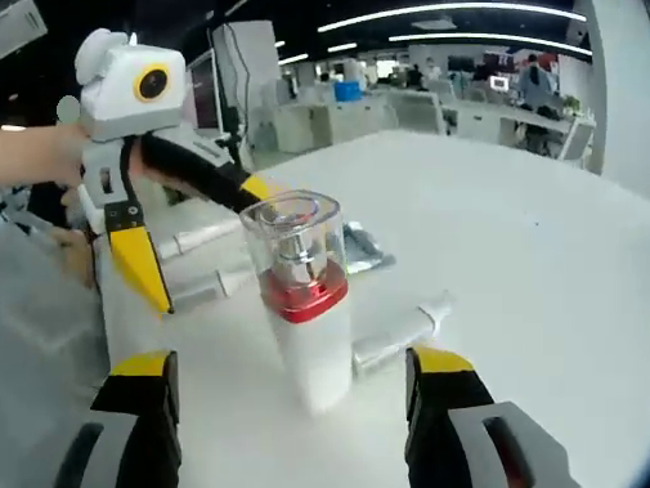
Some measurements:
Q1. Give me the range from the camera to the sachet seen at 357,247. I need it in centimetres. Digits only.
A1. 37.3

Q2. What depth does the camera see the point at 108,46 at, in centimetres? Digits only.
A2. 10.0

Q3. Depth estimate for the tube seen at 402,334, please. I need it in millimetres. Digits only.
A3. 216

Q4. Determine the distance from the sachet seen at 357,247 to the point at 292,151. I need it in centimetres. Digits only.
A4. 369.4

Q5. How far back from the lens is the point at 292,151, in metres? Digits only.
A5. 3.777

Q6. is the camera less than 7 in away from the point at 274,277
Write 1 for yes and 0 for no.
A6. 1

